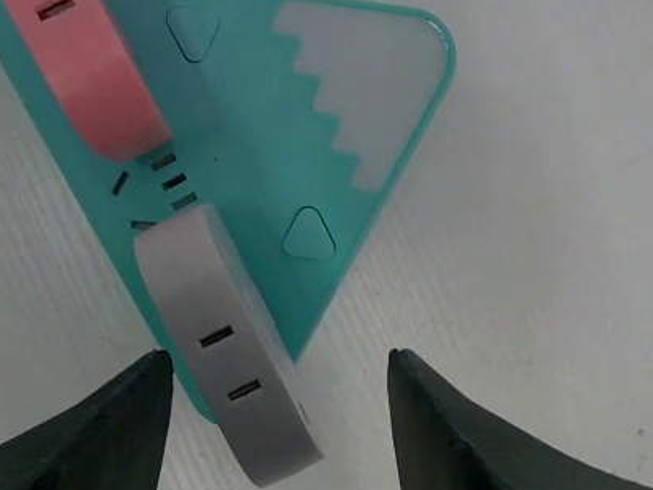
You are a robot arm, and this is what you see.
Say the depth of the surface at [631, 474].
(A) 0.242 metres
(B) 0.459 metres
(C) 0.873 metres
(A) 0.242 metres
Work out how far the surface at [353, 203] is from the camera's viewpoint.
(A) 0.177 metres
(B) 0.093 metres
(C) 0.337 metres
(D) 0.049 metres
(A) 0.177 metres
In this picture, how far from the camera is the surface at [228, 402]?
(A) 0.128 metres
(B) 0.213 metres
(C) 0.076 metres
(A) 0.128 metres
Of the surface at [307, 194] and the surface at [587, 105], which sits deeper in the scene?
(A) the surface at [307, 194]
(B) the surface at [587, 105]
(B) the surface at [587, 105]
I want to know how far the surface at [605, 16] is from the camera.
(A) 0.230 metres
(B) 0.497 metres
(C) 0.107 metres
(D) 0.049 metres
(A) 0.230 metres
